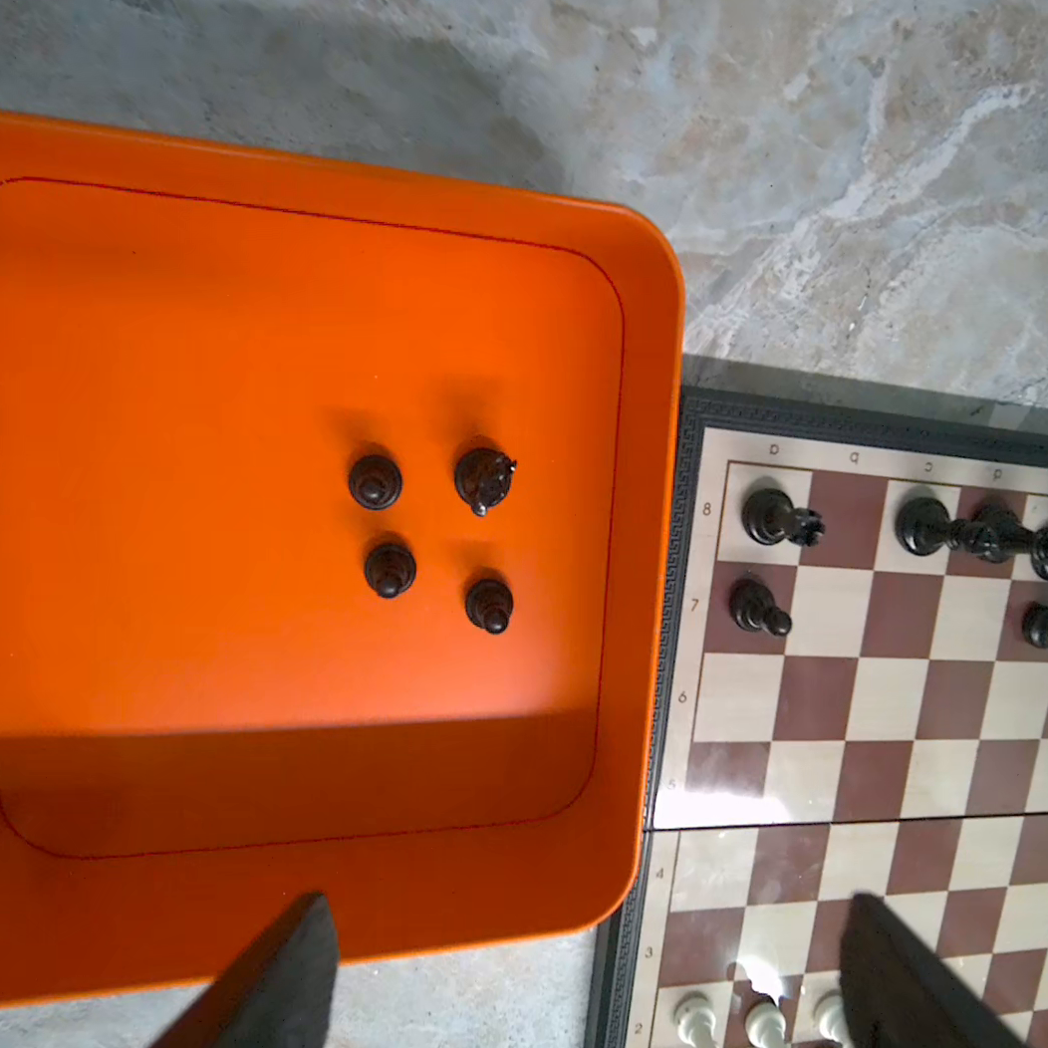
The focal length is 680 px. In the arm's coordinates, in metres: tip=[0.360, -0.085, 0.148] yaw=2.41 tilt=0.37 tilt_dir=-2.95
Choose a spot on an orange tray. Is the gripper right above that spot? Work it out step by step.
Orange tray: at (105, 338)
Going straight down, the gripper lands at: (485, 632)
Error right in the image ≈ -0.102 m
Error up in the image ≈ 0.087 m
Image right, in the arm's axes = (cos(yaw), sin(yaw)) = (cos(2.41), sin(2.41)) = (-0.744, 0.668)
Image up, in the arm's axes = (-sin(yaw), cos(yaw)) = (-0.668, -0.744)
Move = error right × image right + error up × image up = -0.102 × (-0.744, 0.668) + 0.087 × (-0.668, -0.744) = (0.018, -0.133) m
Goal = tip + move = (0.360, -0.085) + (0.018, -0.133) = (0.378, -0.218) m
Distance to move = √(0.018² + (-0.133)²) = 0.134 m
Lined up (within 0.02 m)? 0.134 ≥ 0.02, so no
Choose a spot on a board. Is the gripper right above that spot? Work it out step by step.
Board: at (934, 765)
Going straight down, the gripper lands at: (485, 632)
Error right in the image ≈ 0.173 m
Error up in the image ≈ -0.061 m
Image right, in the arm's axes = (cos(yaw), sin(yaw)) = (cos(2.41), sin(2.41)) = (-0.744, 0.668)
Image up, in the arm's axes = (-sin(yaw), cos(yaw)) = (-0.668, -0.744)
Move = error right × image right + error up × image up = 0.173 × (-0.744, 0.668) + (-0.061) × (-0.668, -0.744) = (-0.088, 0.161) m
Goal = tip + move = (0.360, -0.085) + (-0.088, 0.161) = (0.272, 0.076) m
Distance to move = √((-0.088)² + 0.161²) = 0.183 m
Lined up (within 0.02 m)? 0.183 ≥ 0.02, so no
